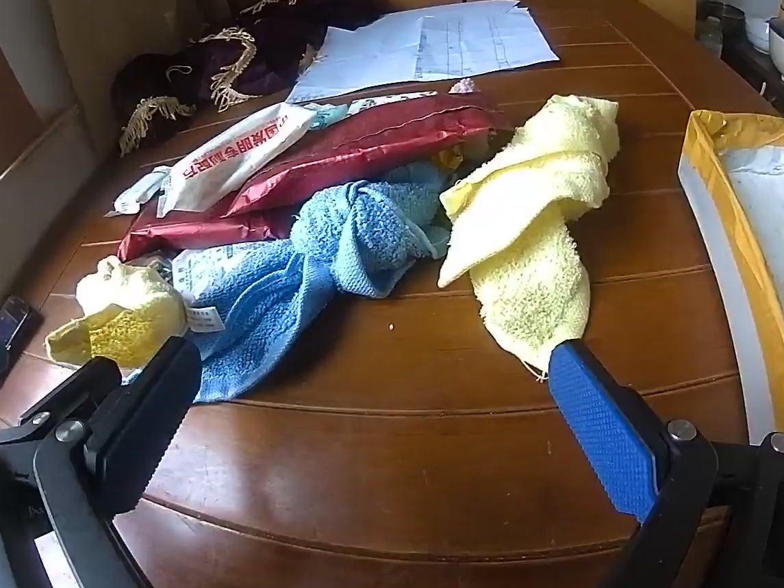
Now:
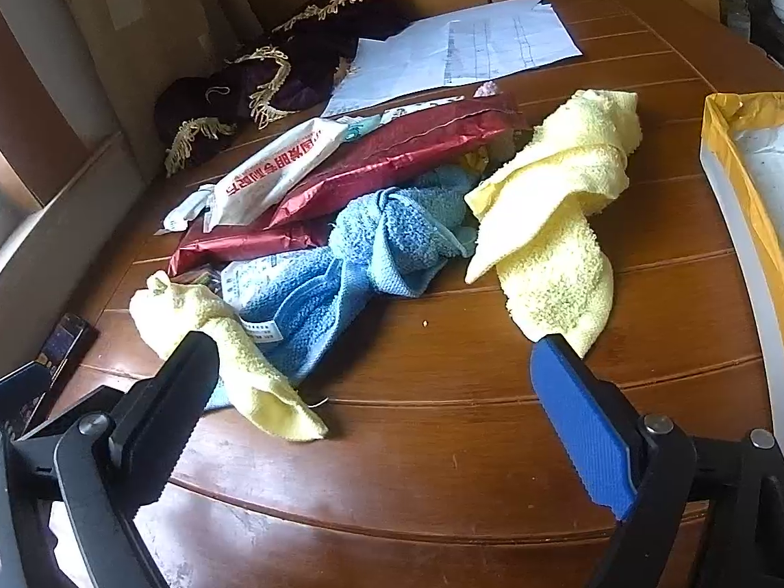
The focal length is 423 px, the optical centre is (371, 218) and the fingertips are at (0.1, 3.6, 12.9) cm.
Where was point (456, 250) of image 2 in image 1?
[426, 250]
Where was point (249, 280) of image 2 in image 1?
[203, 271]
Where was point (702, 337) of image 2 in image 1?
[678, 353]
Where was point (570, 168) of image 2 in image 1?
[553, 172]
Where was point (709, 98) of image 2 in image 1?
[694, 113]
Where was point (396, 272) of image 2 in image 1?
[363, 271]
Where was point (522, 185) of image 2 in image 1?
[501, 187]
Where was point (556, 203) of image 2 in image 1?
[538, 208]
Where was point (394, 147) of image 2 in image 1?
[367, 138]
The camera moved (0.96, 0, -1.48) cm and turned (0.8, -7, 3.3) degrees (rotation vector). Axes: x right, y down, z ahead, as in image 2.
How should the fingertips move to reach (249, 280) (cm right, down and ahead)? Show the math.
In image 1: (203, 271)
Lens distortion: too large to triangulate
Estimated depth ≈ 27.2 cm
Right of the camera ≈ -8.1 cm
Down from the camera ≈ 4.2 cm
From the fingertips = (right, down, depth) − fingertips = (-8.1, 4.2, 27.2) − (0.1, 3.6, 12.9) = (-8.2, 0.6, 14.3) cm
Between the fingers? no
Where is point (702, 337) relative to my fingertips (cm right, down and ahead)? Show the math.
In image 1: (678, 353)
Lens distortion: significant, but it mostly cancels in the depth
Without the rotation = (678, 353) rotated by (-0.8, 7, -3.3) degrees = (775, 353)
Shift in x = 775 − 702 = 73 px
Pixels from centre = 775 − 371 = 404 px
Depth = (focal length × move right − pixels from centre × move ahead) ÷ shift = (423 × 0.96 − 404 × (-1.48)) ÷ 73 = (406.08 − (-597.92)) ÷ 73 = 1004 ÷ 73 = 13.8 cm
Right of the camera ≈ 14.5 cm
Down from the camera ≈ 5.2 cm
From the fingertips = (right, down, depth) − fingertips = (14.5, 5.2, 13.8) − (0.1, 3.6, 12.9) = (14.4, 1.6, 0.9) cm
Between the fingers? no
